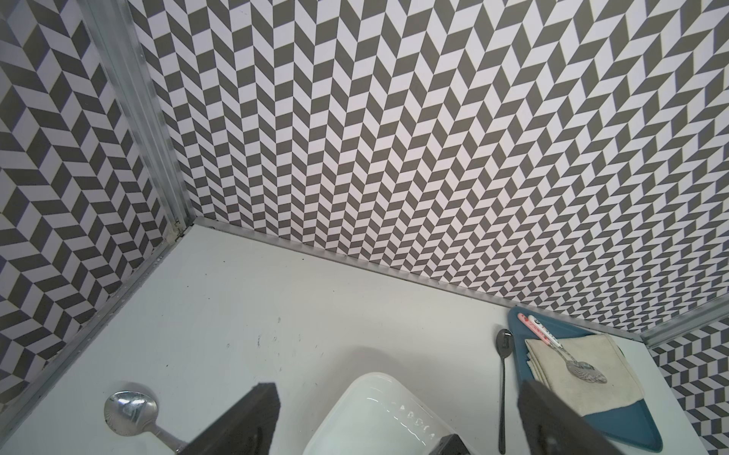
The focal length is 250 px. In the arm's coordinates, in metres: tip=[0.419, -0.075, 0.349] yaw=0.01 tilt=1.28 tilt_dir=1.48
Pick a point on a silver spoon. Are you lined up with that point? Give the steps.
Silver spoon: at (130, 408)
Going straight down, the gripper lands: below the image
Error right in the image: about -0.215 m
Error up in the image: about 0.052 m
Image right, in the arm's axes = (cos(yaw), sin(yaw)) = (cos(0.01), sin(0.01)) = (1.000, 0.010)
Image up, in the arm's axes = (-sin(yaw), cos(yaw)) = (-0.010, 1.000)
Move = error right * image right + error up * image up = -0.215 * (1.000, 0.010) + 0.052 * (-0.010, 1.000) = (-0.216, 0.050) m
Target = tip + move = (0.419, -0.075) + (-0.216, 0.050) = (0.203, -0.025) m
Distance to move = sqrt((-0.216)^2 + 0.050^2) = 0.222 m
Lined up (within 0.02 m)? 0.222 >= 0.02, so no
